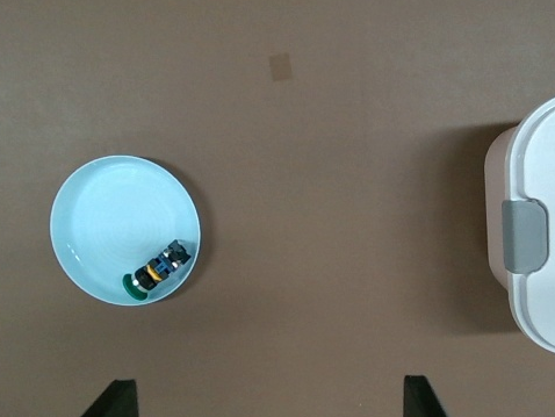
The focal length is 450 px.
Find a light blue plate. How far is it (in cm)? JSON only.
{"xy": [121, 207], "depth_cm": 55.3}
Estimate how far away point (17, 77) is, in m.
0.536
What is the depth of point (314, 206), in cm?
54.5
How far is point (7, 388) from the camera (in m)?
0.598
